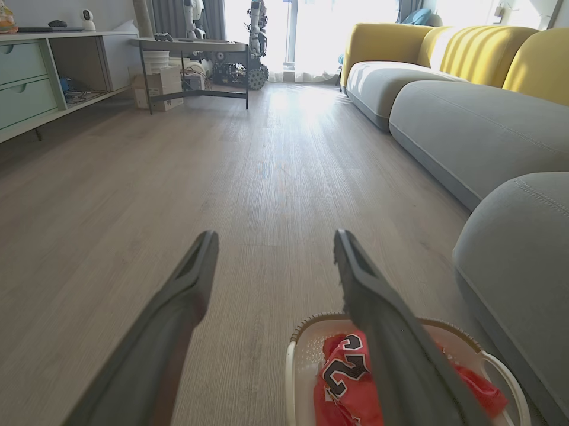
- So how far away from us is the spot at pixel (271,49) in this picture?
- 3.52 m
- The spot at pixel (138,70) is how far from the camera?
- 2.10 m
- Quick one: depth of the spot at pixel (26,376)?
- 0.52 m
- How far off is the spot at pixel (26,376) from the spot at pixel (386,173)?
- 1.35 m
- Could you estimate how far the spot at pixel (95,245) is from the camera?
- 0.84 m
- Depth reading at the spot at pixel (490,43)?
- 1.63 m
- Let me check the distance from the spot at pixel (262,215) to the spot at pixel (490,43).
- 1.75 m
- please estimate depth for the spot at pixel (386,173)
- 1.35 m
